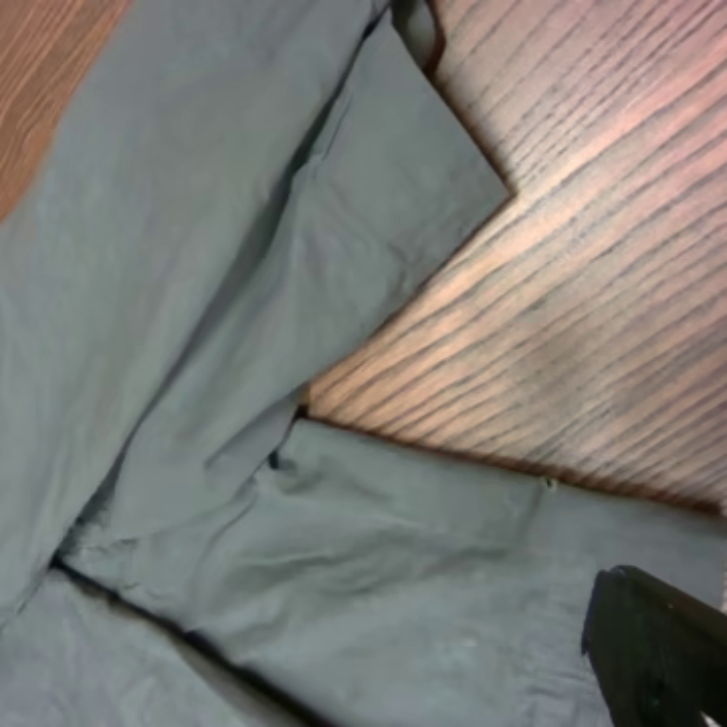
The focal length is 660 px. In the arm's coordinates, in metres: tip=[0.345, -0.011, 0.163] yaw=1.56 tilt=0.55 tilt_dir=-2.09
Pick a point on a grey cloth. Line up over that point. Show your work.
Grey cloth: pixel (269, 182)
Where the gripper would land: (502, 385)
Gap right in the picture ~ -0.101 m
Gap up in the picture ~ 0.078 m
Picture right, in the arm's axes = (cos(yaw), sin(yaw)) = (cos(1.56), sin(1.56)) = (0.011, 1.000)
Picture up, in the arm's axes = (-sin(yaw), cos(yaw)) = (-1.000, 0.011)
Move = gap right * picture right + gap up * picture up = -0.101 * (0.011, 1.000) + 0.078 * (-1.000, 0.011) = (-0.079, -0.100) m
New position = tip + move = (0.345, -0.011) + (-0.079, -0.100) = (0.266, -0.111) m
Length of the move = sqrt((-0.079)**2 + (-0.100)**2) = 0.127 m
Lined up before the move (within 0.02 m)? 0.127 >= 0.02, so no
